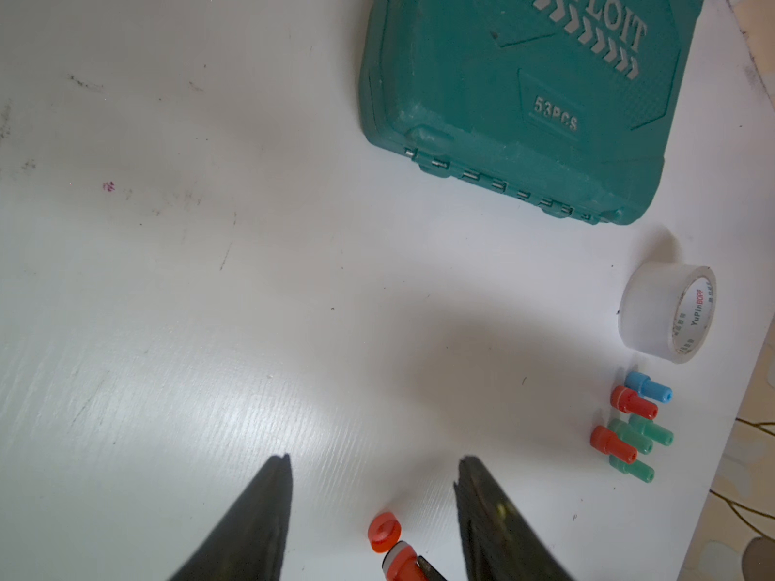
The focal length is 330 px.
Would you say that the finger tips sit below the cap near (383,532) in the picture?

no

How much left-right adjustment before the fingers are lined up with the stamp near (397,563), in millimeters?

right by 16 millimeters

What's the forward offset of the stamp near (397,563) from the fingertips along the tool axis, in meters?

0.058 meters

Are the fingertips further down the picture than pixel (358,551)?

no

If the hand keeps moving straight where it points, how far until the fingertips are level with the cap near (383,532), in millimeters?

85 millimeters

